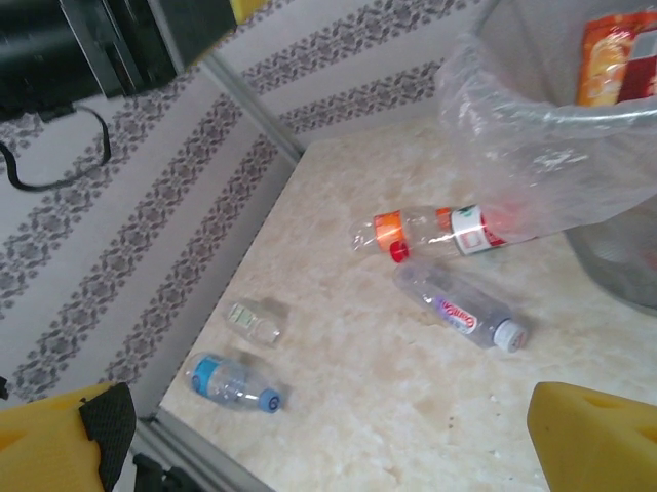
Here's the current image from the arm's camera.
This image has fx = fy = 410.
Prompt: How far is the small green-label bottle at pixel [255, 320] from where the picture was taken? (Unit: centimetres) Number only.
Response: 67

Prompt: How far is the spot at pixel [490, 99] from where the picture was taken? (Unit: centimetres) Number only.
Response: 26

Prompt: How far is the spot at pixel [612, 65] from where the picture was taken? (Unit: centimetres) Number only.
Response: 33

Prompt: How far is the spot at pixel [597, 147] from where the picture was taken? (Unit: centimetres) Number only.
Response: 22

